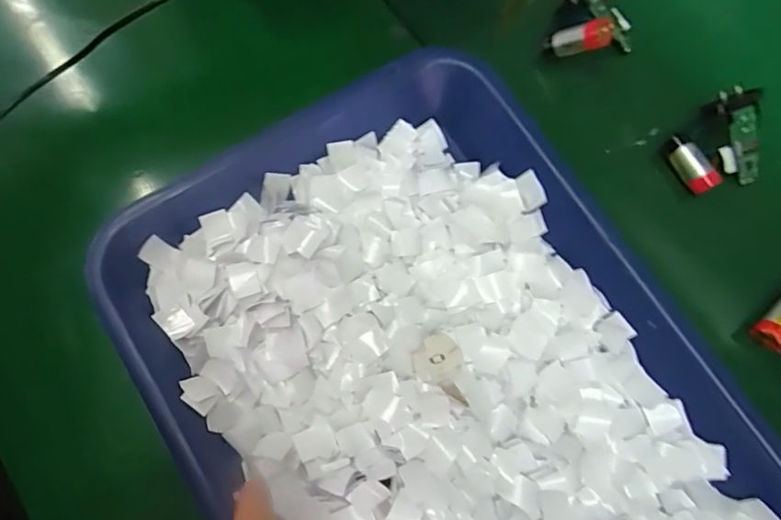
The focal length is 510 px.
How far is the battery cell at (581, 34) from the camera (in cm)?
30.7
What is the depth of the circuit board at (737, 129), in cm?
30.2
